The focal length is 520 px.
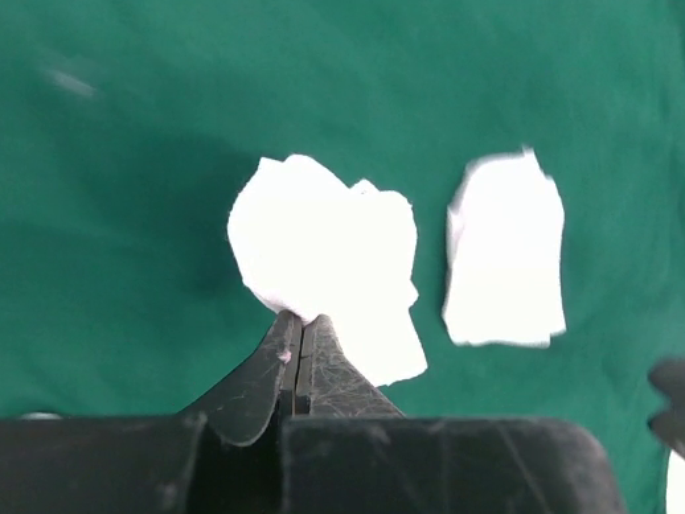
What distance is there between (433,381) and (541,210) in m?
0.10

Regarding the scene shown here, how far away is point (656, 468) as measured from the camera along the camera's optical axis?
1.331 ft

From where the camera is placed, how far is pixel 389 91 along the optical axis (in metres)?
0.20

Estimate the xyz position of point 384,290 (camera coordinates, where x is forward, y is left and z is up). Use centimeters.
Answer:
(14.9, -1.2, -1.0)

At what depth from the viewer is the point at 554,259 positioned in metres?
0.24

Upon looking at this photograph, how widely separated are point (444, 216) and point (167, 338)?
0.13m

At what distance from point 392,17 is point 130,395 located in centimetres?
17.0

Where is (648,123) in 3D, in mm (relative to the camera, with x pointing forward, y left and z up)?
(281, -164, 72)

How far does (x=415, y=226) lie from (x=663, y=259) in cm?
19.6

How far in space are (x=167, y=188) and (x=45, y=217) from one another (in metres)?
0.04

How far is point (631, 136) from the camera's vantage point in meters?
0.28

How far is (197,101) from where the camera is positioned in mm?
168

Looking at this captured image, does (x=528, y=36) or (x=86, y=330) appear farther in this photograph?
(x=528, y=36)

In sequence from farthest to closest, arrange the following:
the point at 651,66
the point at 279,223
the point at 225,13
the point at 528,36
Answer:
1. the point at 651,66
2. the point at 528,36
3. the point at 225,13
4. the point at 279,223

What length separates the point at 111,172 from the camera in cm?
16.1

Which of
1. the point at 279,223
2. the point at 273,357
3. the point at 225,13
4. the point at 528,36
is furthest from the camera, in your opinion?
the point at 528,36

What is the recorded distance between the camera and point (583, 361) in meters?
0.32

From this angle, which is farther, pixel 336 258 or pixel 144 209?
pixel 144 209

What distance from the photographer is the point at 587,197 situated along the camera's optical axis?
0.28 metres

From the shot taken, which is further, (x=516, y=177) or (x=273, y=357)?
(x=516, y=177)

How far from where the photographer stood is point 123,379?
183mm

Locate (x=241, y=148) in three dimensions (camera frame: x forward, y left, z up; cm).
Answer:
(17.9, 3.5, 3.8)

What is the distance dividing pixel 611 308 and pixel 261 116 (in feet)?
0.81
